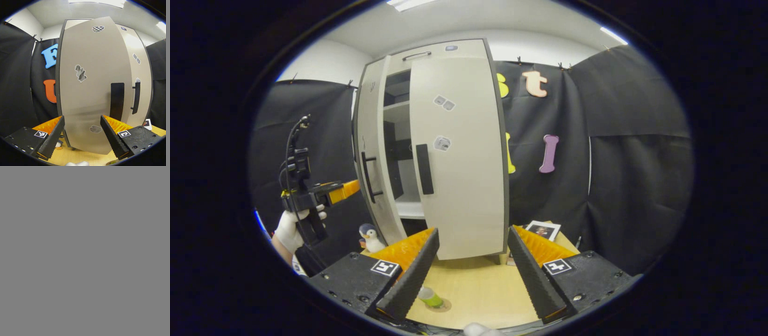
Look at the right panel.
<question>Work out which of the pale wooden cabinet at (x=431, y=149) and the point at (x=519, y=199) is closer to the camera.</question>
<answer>the pale wooden cabinet at (x=431, y=149)</answer>
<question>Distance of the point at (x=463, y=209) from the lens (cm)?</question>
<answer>about 40.1 centimetres</answer>
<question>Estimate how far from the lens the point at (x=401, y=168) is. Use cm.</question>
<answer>about 66.3 centimetres</answer>
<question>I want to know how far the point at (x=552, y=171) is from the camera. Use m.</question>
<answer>about 0.859 metres</answer>
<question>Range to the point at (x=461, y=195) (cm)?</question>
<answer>about 39.3 centimetres</answer>
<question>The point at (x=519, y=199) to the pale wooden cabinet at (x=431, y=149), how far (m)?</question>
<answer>about 0.740 metres</answer>
